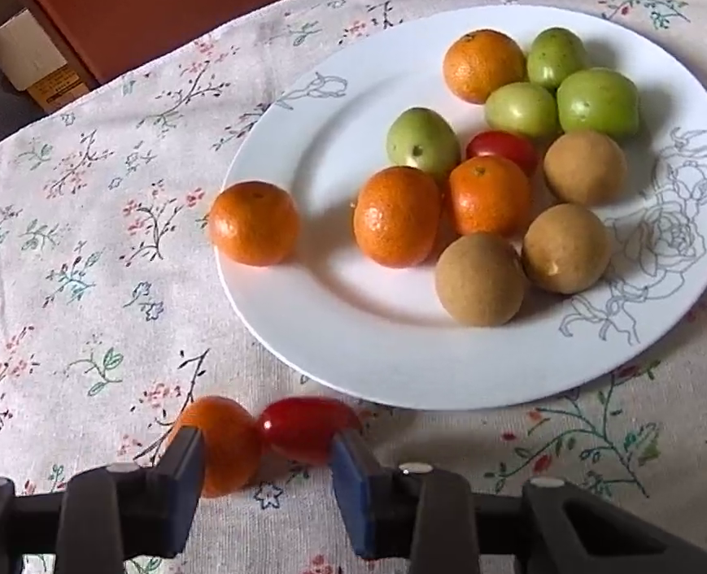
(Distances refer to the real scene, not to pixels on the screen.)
I'm wondering how far the spot at (79, 220) is from the spot at (134, 366).
About 12.5 cm.

In terms of distance from the camera, does the spot at (382, 241) exceed the spot at (333, 19)? Write 1 for yes and 0 for no.
0

If I'm looking through this camera, how far away is the spot at (79, 220)?
I'd say 31.4 cm.

I'd like the distance from the camera to the spot at (534, 148).
It's about 21.2 cm away.

From the camera's point of view, is the spot at (618, 380) or the spot at (134, 366) farther away?
Farther: the spot at (134, 366)

how about the spot at (281, 520), is it farther than 30 cm from the camera
Write 1 for yes and 0 for no.
0

